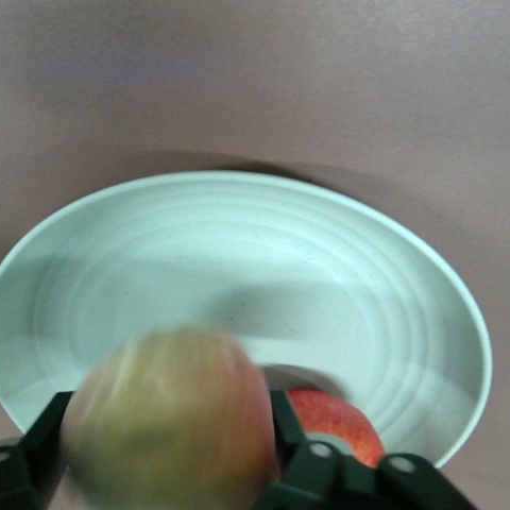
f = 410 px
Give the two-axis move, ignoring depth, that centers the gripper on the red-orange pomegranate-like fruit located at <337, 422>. right by 7.1 centimeters; down by 1.4 centimeters
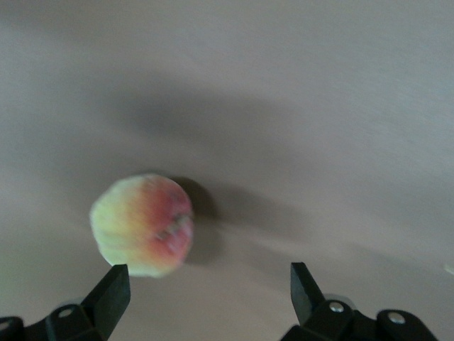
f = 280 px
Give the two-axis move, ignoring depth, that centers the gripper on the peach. left by 4.9 centimeters; up by 2.0 centimeters
